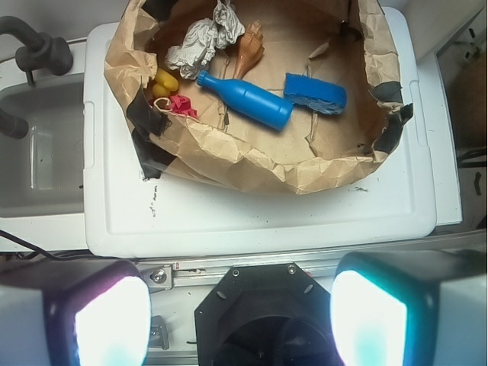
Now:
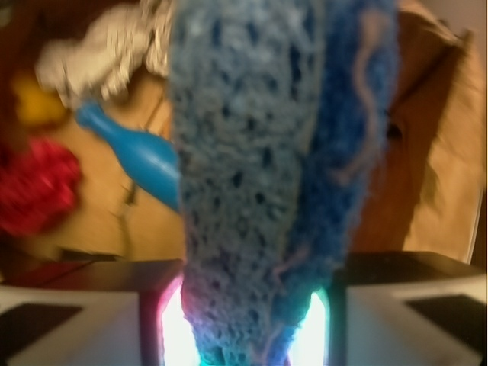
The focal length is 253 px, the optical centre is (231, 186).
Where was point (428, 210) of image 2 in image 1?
[365, 41]
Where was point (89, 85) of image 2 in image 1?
[196, 60]
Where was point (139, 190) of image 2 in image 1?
[229, 115]
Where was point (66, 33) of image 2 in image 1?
[171, 42]
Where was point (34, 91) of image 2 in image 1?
[165, 74]
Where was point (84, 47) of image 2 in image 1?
[187, 43]
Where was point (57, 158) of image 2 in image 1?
[186, 104]
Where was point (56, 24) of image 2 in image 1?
[163, 39]
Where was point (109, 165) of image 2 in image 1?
[210, 106]
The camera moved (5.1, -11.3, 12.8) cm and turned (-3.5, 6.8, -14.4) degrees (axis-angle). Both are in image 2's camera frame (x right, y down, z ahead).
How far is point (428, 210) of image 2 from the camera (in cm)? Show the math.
In image 1: (365, 41)
Lens distortion: too large to triangulate
Depth by eye ≈ 7.8 cm
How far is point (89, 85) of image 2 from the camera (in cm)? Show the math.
In image 1: (196, 60)
Lens distortion: too large to triangulate
Depth by eye ≈ 14.5 cm
